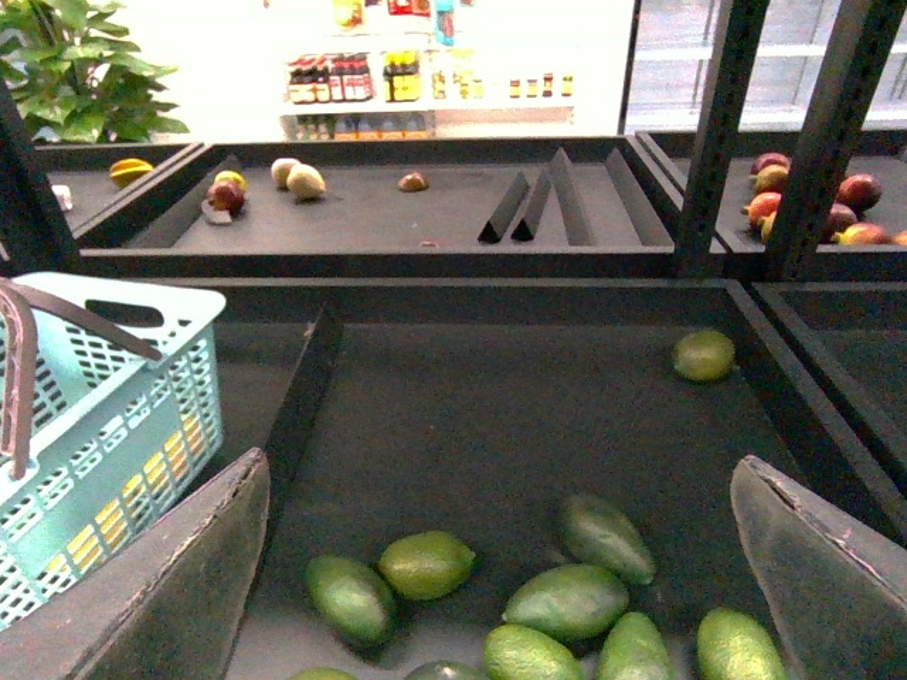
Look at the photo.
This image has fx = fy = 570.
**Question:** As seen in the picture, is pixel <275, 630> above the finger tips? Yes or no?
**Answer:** No.

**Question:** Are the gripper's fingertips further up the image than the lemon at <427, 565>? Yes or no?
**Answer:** Yes.

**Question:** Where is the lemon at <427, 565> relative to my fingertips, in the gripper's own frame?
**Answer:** Left by 1.3 inches, down by 13.5 inches, forward by 10.0 inches.

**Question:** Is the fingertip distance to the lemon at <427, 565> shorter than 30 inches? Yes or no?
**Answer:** Yes.

